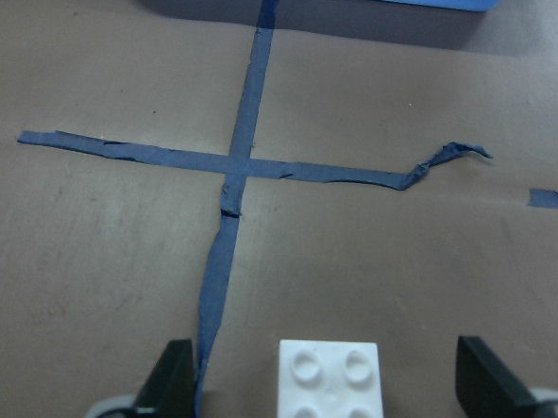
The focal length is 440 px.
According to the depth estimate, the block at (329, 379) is 13.6 centimeters from the camera.
